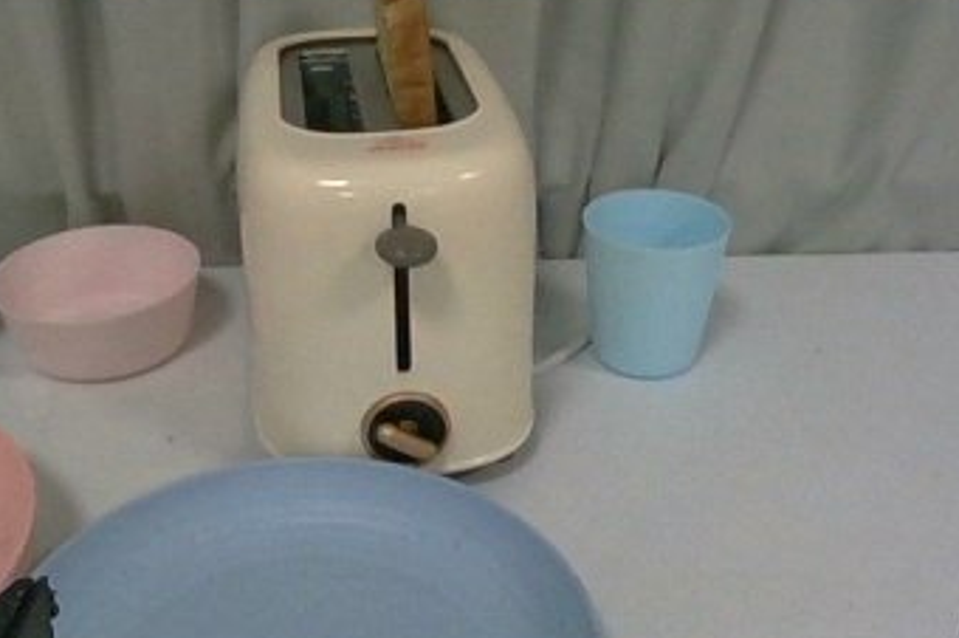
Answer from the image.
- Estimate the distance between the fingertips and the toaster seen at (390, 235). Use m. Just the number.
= 0.351
